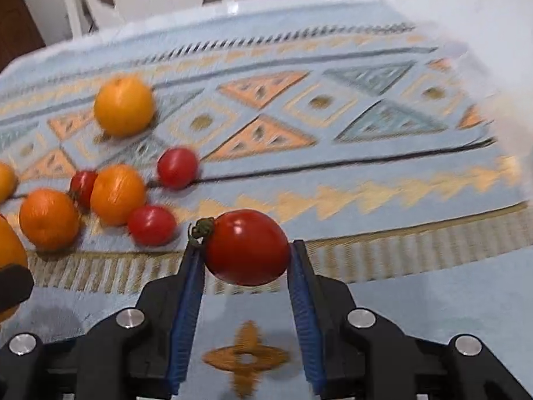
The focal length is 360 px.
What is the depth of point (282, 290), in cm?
18.9
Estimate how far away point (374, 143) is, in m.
0.248
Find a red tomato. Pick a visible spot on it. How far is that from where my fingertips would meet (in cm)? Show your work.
Where the fingertips would meet: pixel (246, 262), depth: about 12.9 cm
Red tomato: pixel (244, 245), depth: about 10.8 cm
Ahead = object depth - fingertip depth = 10.8 - 12.9 = -2.1 cm
Right of the fingertips: about -0.1 cm
Down from the fingertips: about -1.1 cm
Total distance = sqrt(ahead^2 + right^2 + down^2) = sqrt((-2.1)^2 + (-0.1)^2 + (-1.1)^2) = 2.4 cm
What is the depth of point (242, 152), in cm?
27.1
